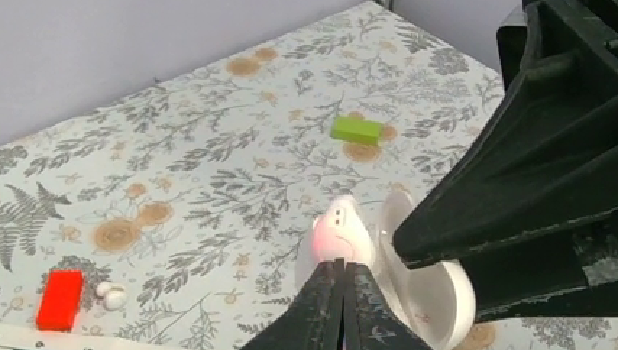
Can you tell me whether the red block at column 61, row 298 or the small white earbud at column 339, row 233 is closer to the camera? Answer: the small white earbud
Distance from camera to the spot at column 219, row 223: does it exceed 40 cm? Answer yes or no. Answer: yes
